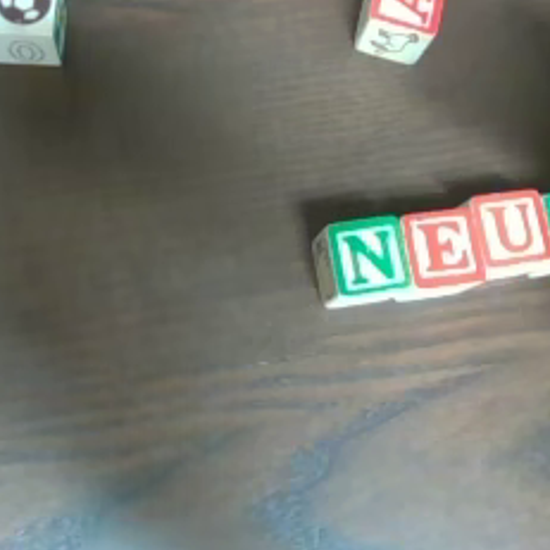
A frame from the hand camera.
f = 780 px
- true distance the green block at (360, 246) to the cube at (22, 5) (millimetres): 164
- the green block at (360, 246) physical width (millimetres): 34
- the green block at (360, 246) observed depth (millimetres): 297
